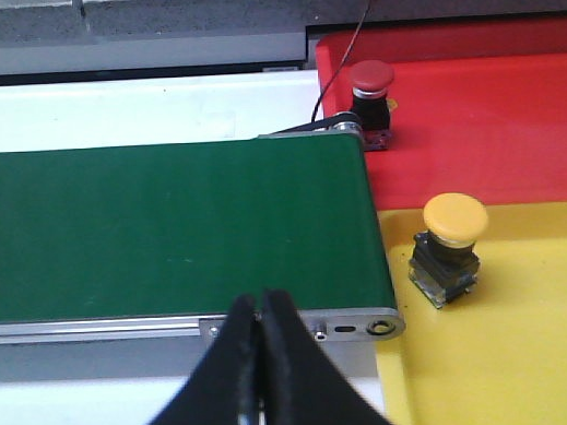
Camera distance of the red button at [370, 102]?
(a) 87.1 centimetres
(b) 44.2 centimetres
b
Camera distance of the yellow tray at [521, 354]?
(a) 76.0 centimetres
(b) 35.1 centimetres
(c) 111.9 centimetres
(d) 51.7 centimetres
b
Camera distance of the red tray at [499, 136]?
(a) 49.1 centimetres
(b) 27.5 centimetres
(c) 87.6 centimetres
a
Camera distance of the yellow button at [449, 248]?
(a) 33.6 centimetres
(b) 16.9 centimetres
a
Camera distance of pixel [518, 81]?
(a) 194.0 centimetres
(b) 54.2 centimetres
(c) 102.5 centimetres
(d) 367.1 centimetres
b
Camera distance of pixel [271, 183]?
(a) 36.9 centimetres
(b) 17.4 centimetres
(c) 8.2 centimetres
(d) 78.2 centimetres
a
